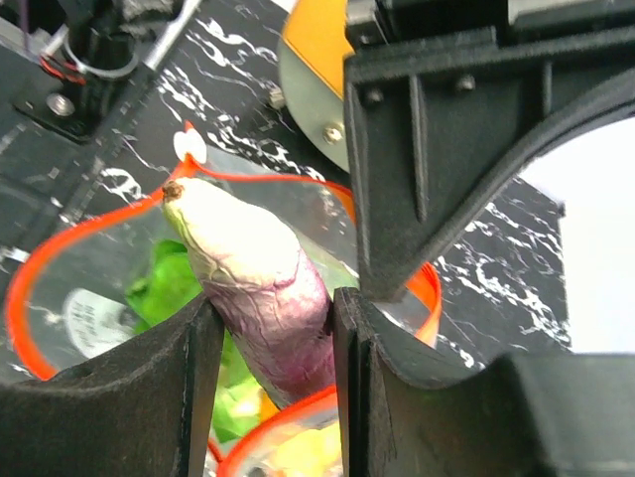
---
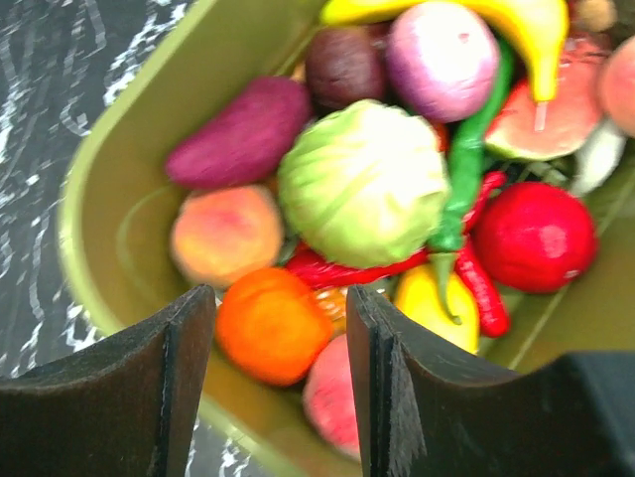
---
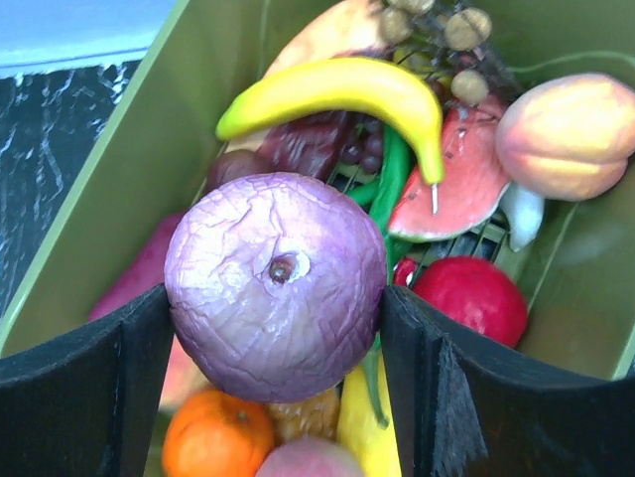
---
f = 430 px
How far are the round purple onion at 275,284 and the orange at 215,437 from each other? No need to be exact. Approximately 18 centimeters.
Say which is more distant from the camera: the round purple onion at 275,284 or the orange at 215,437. The orange.
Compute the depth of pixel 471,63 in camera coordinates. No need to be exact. Approximately 26 centimeters.
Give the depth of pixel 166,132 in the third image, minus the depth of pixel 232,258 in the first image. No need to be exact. 16 centimeters.
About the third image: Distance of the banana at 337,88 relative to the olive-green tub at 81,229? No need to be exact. Approximately 17 centimeters.
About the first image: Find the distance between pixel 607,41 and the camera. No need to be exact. Approximately 12 centimeters.
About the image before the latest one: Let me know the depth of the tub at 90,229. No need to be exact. Approximately 19 centimeters.
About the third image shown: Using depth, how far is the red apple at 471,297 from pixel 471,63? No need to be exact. Approximately 14 centimeters.
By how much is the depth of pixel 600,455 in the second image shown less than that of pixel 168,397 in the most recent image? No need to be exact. 25 centimeters.
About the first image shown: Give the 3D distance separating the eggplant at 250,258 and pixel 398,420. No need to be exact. Approximately 6 centimeters.
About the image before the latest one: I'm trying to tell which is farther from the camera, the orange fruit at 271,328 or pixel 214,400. The orange fruit at 271,328.
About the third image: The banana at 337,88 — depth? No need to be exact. Approximately 28 centimeters.
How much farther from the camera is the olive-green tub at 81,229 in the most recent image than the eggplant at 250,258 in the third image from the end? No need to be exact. 13 centimeters.
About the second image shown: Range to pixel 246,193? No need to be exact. Approximately 27 centimeters.
